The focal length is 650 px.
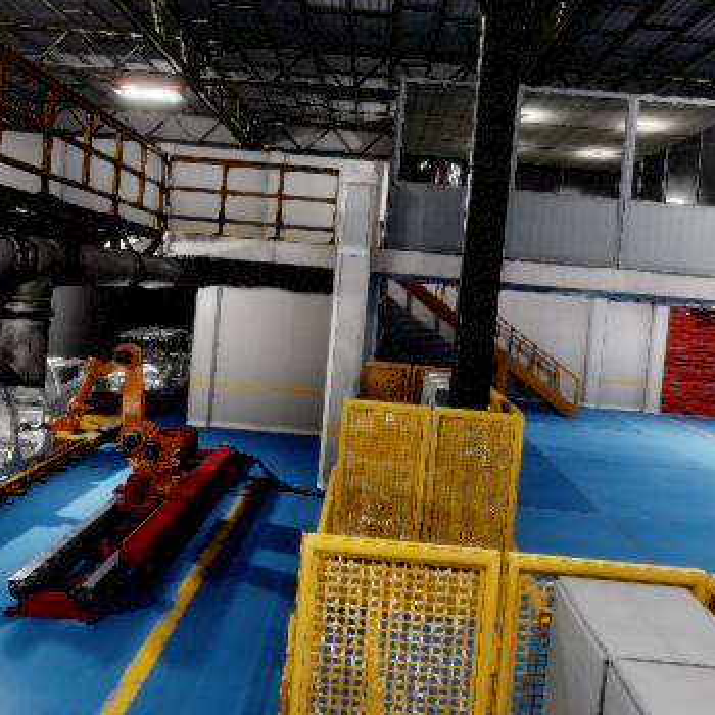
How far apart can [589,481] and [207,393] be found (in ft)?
27.8

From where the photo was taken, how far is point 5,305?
6.22 metres

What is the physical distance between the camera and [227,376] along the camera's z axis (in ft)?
49.9

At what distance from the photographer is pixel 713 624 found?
2.84 m

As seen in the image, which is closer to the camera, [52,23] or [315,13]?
[315,13]

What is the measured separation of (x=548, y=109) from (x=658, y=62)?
4566mm

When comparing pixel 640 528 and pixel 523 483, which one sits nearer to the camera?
pixel 640 528

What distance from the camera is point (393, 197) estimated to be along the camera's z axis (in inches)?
439

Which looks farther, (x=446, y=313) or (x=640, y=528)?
(x=446, y=313)

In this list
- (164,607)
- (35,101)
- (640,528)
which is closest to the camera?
(164,607)

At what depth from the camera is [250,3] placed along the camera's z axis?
13.0 m

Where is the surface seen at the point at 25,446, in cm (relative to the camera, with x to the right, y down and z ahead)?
(-525, 135, 1050)

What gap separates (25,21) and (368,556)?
660 inches

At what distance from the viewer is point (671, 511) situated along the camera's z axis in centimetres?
1188

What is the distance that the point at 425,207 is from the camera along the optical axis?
11168 mm

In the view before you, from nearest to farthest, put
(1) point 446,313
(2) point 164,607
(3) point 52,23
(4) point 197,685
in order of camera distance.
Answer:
(4) point 197,685
(2) point 164,607
(3) point 52,23
(1) point 446,313

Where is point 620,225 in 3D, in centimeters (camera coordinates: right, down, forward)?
(453, -232, 1111)

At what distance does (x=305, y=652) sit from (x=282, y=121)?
21617 millimetres

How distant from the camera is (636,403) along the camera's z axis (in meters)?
23.3

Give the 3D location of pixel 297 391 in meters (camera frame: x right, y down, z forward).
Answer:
(-1.39, 0.71, 15.20)

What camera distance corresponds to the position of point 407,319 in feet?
76.0

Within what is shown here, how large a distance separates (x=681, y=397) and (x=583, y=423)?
5.80 meters

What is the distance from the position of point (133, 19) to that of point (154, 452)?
790 cm
